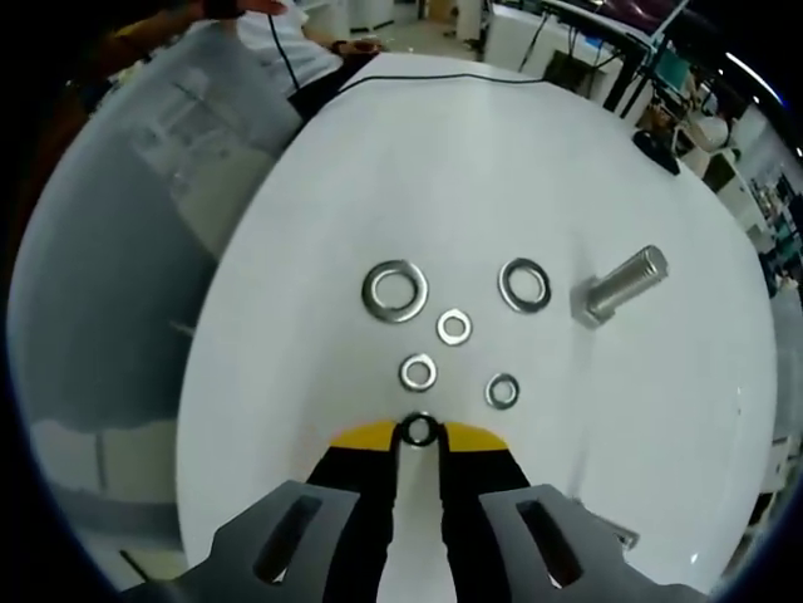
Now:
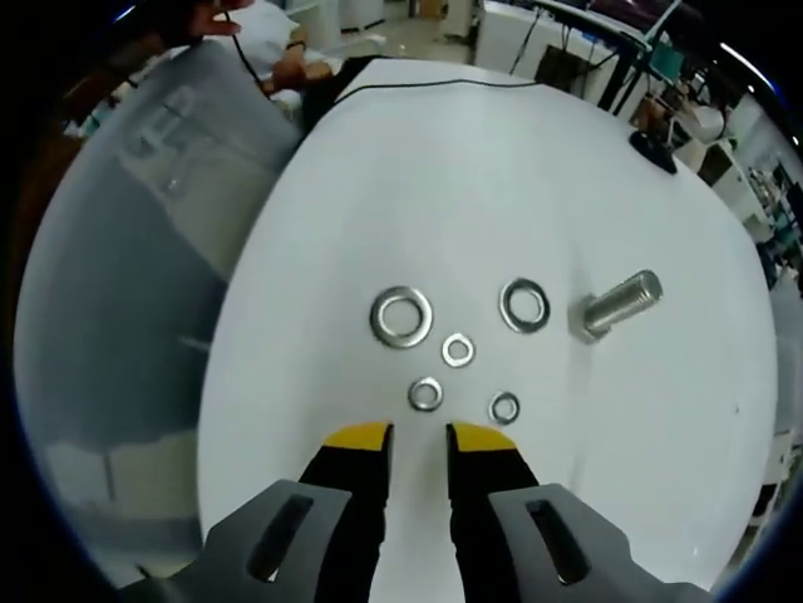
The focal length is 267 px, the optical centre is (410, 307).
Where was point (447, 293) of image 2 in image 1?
[444, 269]
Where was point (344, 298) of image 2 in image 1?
[338, 271]
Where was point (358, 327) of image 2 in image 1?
[350, 300]
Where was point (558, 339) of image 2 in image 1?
[560, 321]
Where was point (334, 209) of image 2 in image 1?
[333, 187]
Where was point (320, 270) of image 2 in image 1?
[315, 244]
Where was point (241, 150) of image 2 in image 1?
[245, 132]
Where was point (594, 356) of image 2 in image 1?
[596, 340]
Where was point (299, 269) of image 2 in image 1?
[294, 243]
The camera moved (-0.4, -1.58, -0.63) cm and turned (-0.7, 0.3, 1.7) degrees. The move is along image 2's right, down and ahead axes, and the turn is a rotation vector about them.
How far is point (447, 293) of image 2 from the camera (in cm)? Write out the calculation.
Same point in image 1: (444, 269)
Lens distortion: small
Corrected for the turn = (444, 269) rotated by (0.7, -0.3, -1.7) degrees = (441, 265)
Shift in y = 265 - 293 = -28 px
Pixels from centre = 265 - 307 = -42 px
Depth = (focal length * move down - pixels from centre * move ahead) / shift = (267 * (-1.58) - (-42) * (-0.63)) / (-28) = (-421.86 - 26.46) / (-28) = -448.32 / (-28) = 16.0 cm
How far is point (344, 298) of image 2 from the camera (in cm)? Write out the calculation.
Same point in image 1: (338, 271)
Lens distortion: small
Corrected for the turn = (338, 271) rotated by (0.7, -0.3, -1.7) degrees = (335, 270)
Shift in y = 270 - 298 = -28 px
Pixels from centre = 270 - 307 = -37 px
Depth = (focal length * move down - pixels from centre * move ahead) / shift = (267 * (-1.58) - (-37) * (-0.63)) / (-28) = (-421.86 - 23.31) / (-28) = -445.17 / (-28) = 15.9 cm
